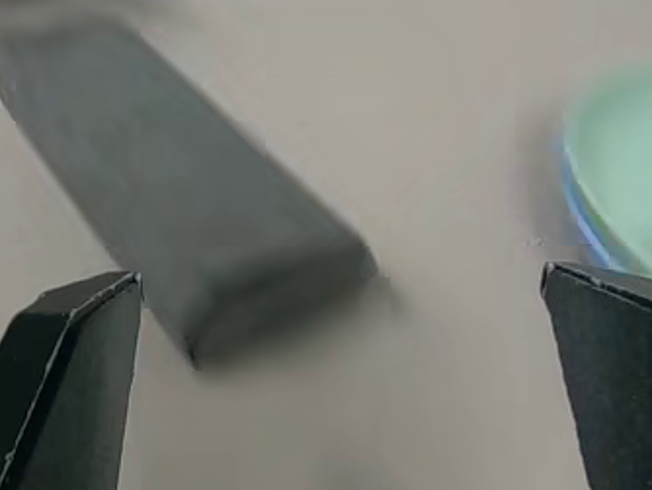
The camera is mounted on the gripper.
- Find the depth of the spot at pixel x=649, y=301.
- ~8.2 cm
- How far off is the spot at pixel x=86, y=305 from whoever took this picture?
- ~8.0 cm
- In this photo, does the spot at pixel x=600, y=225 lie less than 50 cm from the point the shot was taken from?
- yep
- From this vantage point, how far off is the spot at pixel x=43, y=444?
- ~6.5 cm
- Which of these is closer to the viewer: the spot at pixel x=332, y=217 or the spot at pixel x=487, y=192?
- the spot at pixel x=332, y=217
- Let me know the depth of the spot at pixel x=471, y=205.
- ~25.4 cm
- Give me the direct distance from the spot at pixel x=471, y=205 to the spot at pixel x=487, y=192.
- ~1.1 cm
